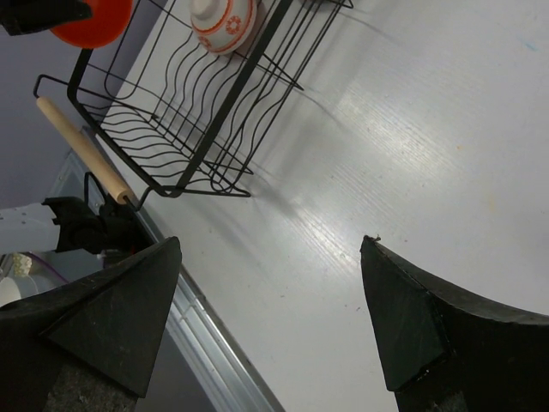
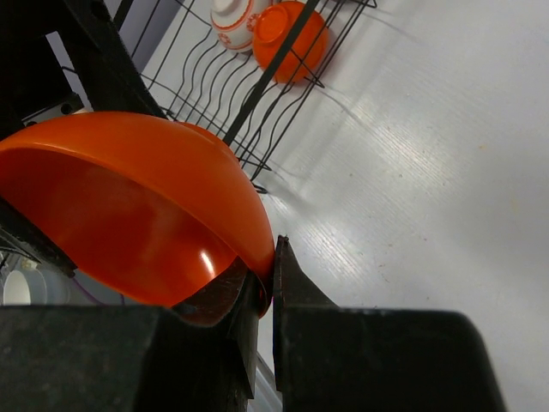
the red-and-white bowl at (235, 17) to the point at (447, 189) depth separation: 10.1 centimetres
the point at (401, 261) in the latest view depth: 40.8 centimetres
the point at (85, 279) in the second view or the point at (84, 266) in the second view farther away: the point at (85, 279) in the second view
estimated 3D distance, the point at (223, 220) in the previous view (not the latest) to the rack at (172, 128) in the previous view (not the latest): 20.9 centimetres
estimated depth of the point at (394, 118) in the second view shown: 42.9 centimetres
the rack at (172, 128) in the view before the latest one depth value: 61.2 centimetres
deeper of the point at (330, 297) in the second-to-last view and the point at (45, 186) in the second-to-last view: the point at (45, 186) in the second-to-last view
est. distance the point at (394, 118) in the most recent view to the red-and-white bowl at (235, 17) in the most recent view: 27.5 centimetres
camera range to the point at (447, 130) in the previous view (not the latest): 38.2 centimetres
